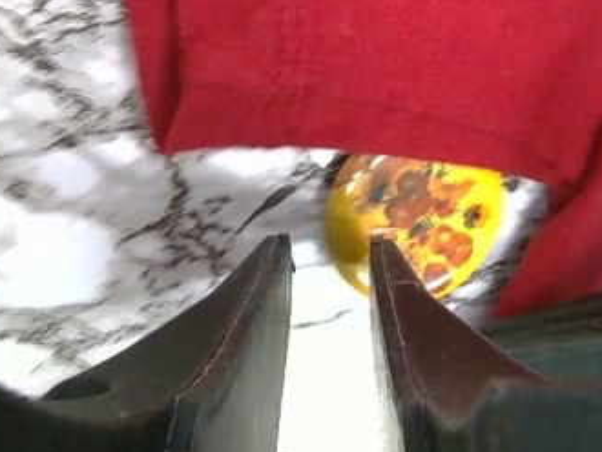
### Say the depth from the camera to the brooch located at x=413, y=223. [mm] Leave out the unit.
156

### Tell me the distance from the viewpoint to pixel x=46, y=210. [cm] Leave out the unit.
13.6

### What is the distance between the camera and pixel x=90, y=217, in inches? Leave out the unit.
5.5

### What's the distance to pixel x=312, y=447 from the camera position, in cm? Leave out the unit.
18.7

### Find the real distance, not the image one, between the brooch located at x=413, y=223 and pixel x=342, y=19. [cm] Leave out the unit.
4.8

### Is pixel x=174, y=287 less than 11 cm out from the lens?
No.

